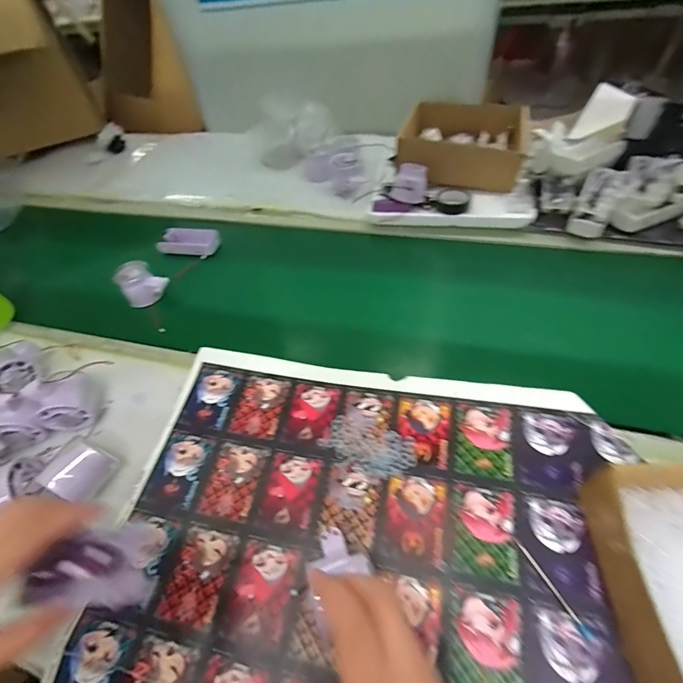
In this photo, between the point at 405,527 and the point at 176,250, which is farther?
the point at 176,250

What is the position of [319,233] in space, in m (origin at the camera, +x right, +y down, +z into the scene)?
(-0.040, -0.199, 0.687)

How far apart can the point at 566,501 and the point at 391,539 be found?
17.8 centimetres

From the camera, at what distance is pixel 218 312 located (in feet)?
2.41

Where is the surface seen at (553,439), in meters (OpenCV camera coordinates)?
(0.228, 0.106, 0.399)

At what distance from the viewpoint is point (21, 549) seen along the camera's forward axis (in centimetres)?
22.9

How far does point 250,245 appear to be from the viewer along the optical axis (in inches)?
27.19

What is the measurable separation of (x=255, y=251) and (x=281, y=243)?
5.3 centimetres

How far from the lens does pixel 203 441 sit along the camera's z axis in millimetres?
442

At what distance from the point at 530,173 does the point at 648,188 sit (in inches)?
6.68

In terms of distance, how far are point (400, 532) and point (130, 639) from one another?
26.5 centimetres

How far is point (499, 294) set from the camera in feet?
2.24

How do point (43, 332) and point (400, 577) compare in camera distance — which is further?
point (43, 332)

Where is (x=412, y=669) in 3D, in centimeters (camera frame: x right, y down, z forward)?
(3.9, 17.8, 20.0)

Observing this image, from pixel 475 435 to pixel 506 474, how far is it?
0.05 metres

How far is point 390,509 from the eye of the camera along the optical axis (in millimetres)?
380

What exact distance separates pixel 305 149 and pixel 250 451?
0.66 meters

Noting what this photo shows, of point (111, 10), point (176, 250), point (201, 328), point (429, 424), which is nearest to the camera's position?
point (429, 424)

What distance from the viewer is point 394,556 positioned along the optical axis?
1.166ft

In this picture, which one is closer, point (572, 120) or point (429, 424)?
point (429, 424)

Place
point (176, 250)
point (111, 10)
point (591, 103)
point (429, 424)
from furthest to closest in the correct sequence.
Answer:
point (591, 103), point (111, 10), point (176, 250), point (429, 424)

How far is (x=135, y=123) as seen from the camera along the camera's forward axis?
109.3cm

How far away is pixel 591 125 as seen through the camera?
1392 millimetres
